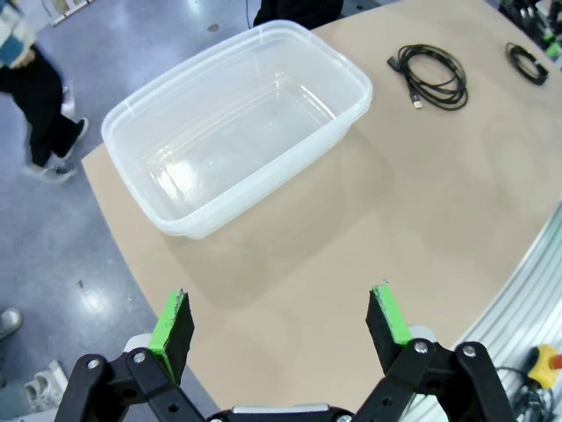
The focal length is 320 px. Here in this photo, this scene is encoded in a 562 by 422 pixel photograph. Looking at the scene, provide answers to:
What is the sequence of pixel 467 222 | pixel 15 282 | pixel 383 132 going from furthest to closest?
pixel 15 282, pixel 383 132, pixel 467 222

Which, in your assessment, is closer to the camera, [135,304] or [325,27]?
[325,27]

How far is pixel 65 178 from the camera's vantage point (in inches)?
56.68

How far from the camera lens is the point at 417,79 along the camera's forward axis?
1.751ft

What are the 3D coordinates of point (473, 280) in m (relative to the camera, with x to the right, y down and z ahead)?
(0.297, 0.098, 0.419)

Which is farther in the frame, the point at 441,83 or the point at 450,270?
the point at 441,83

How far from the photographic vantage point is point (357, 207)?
17.92 inches

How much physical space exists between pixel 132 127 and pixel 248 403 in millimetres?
408

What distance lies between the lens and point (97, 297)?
1.29 metres

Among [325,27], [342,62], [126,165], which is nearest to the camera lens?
[126,165]

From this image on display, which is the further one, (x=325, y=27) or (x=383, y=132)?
(x=325, y=27)

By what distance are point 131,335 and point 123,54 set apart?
1.76 metres

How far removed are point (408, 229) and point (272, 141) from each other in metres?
0.24

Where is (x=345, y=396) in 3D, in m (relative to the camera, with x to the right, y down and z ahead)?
(0.086, 0.237, 0.367)

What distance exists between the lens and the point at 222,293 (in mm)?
411

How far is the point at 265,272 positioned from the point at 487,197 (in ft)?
1.29

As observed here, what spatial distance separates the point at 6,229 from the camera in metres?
1.38

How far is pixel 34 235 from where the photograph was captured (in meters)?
1.37

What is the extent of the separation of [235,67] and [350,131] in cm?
21.2

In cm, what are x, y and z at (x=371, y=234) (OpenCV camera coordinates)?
(13.1, 2.5, 44.2)

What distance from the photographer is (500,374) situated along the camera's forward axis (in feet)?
1.62

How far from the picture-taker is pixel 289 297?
41.1cm

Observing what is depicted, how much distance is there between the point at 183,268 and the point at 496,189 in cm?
53.3
